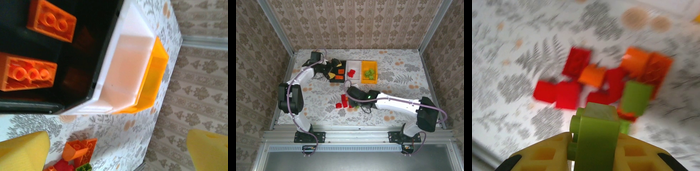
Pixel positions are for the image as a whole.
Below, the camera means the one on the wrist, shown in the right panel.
Can u tell how long the loose bricks near [579, 64] is
Report lengths in centimetres. approximately 4.7 centimeters
Which is the more faraway one, the loose bricks near [579, 64] or the green brick near [596, 124]? the loose bricks
For my lab report, what is the width of the loose bricks near [579, 64] (centimetres)? approximately 3.3 centimeters
